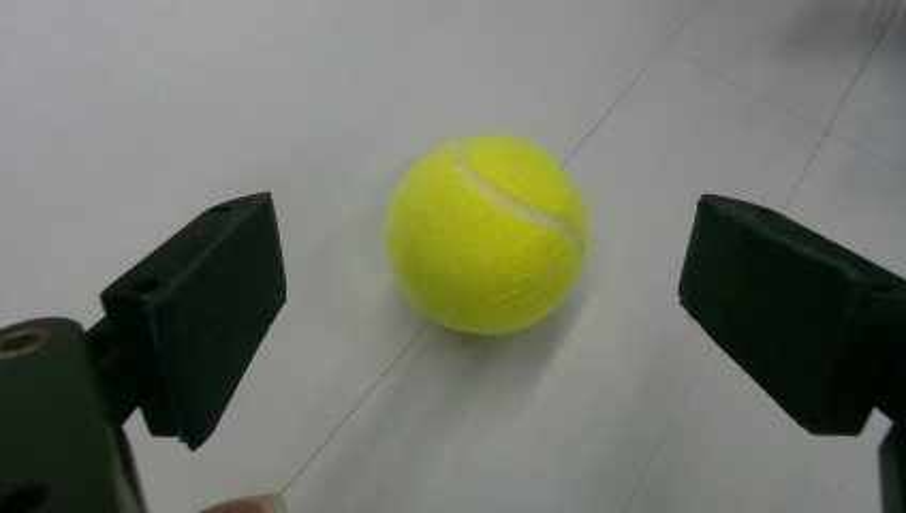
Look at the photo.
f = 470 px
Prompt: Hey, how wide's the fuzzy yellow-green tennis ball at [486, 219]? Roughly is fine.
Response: It's about 6 cm across.

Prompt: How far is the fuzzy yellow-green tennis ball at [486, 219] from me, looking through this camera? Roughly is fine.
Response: It's roughly 13 cm from the lens.

